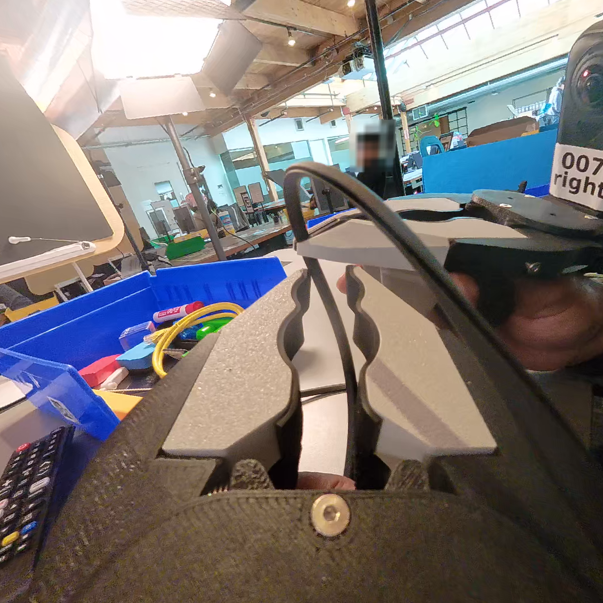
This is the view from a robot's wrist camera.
- nearer item, the black remote control at 6,504 vs the blue bin at 88,316: the black remote control
- point-to-point distance the spot at 495,396–the blue bin at 88,316: 51 cm
- nearer the camera, the spot at 417,380 or the spot at 274,14: the spot at 417,380
- depth to the spot at 28,581: 18 cm
- depth at the spot at 195,340: 41 cm
- the spot at 44,222 observed depth: 56 cm
- the spot at 495,396 range from camera: 7 cm
